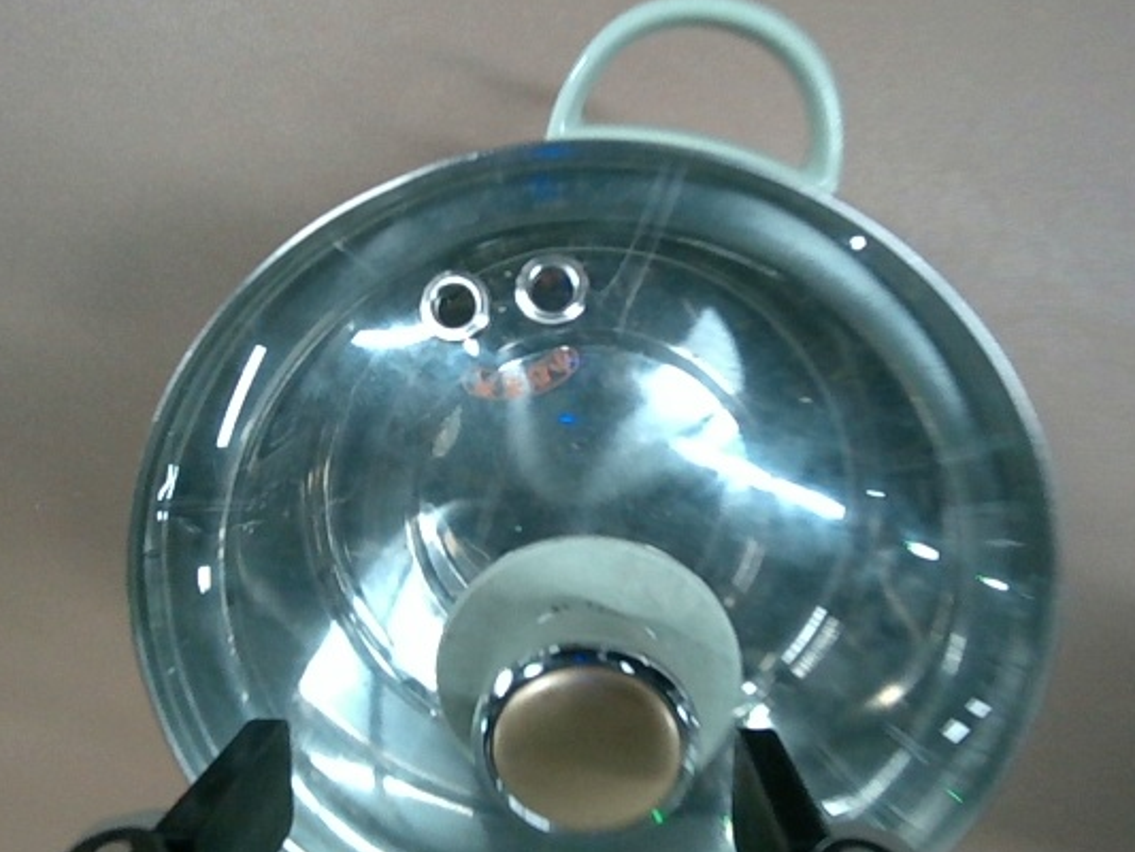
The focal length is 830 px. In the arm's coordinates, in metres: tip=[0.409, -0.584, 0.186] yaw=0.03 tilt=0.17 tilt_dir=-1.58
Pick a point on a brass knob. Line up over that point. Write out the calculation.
Brass knob: pixel (588, 752)
Spot straight below the gripper: (512, 777)
Gap right in the image ≈ 0.015 m
Gap up in the image ≈ 0.013 m
Image right, in the arm's axes = (cos(yaw), sin(yaw)) = (cos(0.03), sin(0.03)) = (1.000, 0.030)
Image up, in the arm's axes = (-sin(yaw), cos(yaw)) = (-0.030, 1.000)
Move = gap right × image right + gap up × image up = 0.015 × (1.000, 0.030) + 0.013 × (-0.030, 1.000) = (0.015, 0.013) m
Target = tip + move = (0.409, -0.584) + (0.015, 0.013) = (0.424, -0.571) m
Distance to move = √(0.015² + 0.013²) = 0.01985 m
Lined up before the move (within 0.02 m)? 0.01985 < 0.02, so yes
